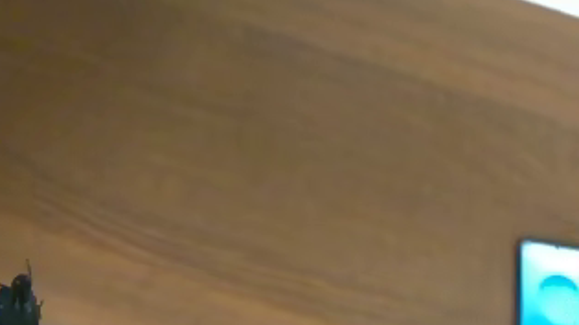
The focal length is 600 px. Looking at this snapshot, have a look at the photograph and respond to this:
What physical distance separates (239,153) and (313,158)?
0.074m

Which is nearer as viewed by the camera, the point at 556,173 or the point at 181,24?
the point at 556,173

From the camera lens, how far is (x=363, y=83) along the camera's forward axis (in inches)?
25.16

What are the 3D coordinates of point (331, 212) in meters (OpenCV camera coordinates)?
(0.042, 0.047, 0.586)

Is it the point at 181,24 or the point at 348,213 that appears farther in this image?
the point at 181,24

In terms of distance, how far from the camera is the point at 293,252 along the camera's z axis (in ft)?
1.869

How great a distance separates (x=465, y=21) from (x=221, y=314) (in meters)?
0.420

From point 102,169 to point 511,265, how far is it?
16.02 inches

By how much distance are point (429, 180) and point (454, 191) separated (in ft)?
0.092

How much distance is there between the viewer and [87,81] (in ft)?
2.054

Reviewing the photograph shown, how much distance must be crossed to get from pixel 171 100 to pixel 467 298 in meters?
0.352

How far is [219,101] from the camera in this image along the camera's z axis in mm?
623

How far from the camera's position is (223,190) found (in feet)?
1.932

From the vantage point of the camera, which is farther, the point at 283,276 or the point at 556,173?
the point at 556,173

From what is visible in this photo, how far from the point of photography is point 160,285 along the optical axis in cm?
55.4

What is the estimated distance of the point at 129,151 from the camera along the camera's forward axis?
1.967 ft

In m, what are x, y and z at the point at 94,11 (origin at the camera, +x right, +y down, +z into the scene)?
(-0.213, -0.166, 0.658)

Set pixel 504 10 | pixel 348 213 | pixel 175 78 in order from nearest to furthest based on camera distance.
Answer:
pixel 348 213, pixel 175 78, pixel 504 10

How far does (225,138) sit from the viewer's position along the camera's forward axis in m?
0.609

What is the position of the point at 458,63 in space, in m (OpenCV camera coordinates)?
(0.190, -0.111, 0.653)

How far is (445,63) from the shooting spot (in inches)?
25.68

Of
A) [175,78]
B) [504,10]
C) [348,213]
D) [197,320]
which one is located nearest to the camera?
[197,320]

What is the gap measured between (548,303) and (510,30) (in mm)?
310
